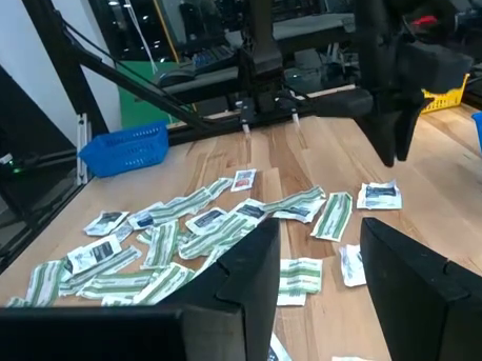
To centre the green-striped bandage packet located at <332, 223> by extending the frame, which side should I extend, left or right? Right
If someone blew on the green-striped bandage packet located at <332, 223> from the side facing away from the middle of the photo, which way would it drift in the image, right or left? Left
